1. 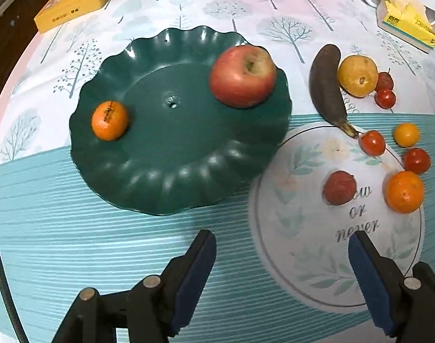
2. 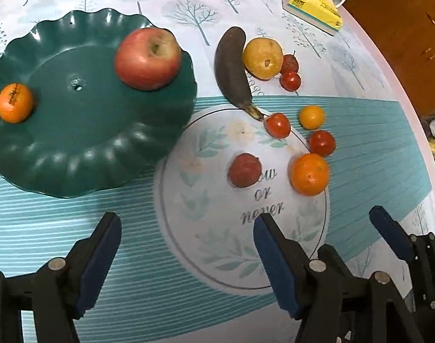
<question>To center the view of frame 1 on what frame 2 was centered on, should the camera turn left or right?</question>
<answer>Right</answer>
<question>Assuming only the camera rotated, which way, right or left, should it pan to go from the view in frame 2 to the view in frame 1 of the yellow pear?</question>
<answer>Left</answer>
